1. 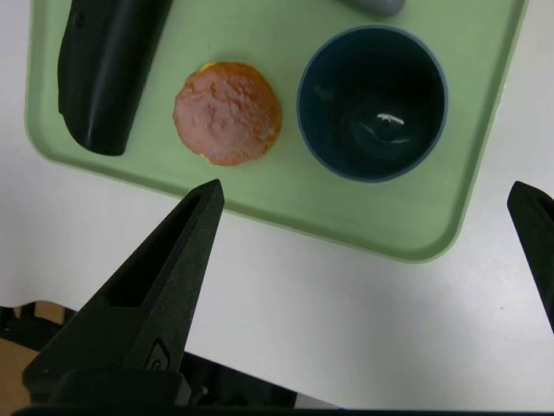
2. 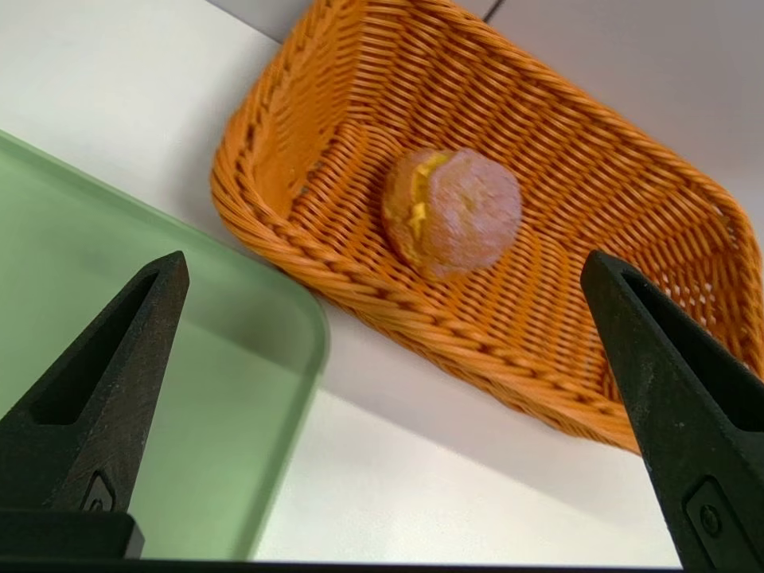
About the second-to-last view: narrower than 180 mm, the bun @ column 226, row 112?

yes

